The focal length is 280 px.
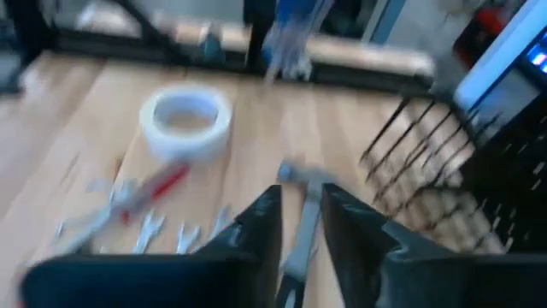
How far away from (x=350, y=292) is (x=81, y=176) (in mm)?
343

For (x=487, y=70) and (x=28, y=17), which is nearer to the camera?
(x=28, y=17)

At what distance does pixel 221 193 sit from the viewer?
1.102ft

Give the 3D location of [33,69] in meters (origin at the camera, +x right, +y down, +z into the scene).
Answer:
(-0.365, -0.126, 0.421)

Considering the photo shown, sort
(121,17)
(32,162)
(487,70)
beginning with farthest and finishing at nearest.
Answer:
(487,70)
(121,17)
(32,162)

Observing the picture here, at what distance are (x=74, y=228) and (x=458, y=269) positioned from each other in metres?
0.338

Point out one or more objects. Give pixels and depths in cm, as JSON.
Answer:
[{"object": "silver-shafted hammer", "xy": [305, 178], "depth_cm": 34.6}]

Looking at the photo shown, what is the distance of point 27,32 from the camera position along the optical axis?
42.7 cm

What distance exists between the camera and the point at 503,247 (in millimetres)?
323

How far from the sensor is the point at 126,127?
0.379 metres

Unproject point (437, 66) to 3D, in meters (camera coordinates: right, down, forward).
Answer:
(1.300, -0.670, 2.159)

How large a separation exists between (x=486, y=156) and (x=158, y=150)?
1.361ft

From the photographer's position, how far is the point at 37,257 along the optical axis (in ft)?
0.848

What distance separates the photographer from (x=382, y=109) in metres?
0.506

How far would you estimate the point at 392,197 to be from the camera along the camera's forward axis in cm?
37.7

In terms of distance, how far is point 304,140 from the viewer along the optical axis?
16.52 inches

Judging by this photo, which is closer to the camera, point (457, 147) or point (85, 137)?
point (85, 137)

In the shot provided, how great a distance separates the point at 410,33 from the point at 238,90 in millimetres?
2588
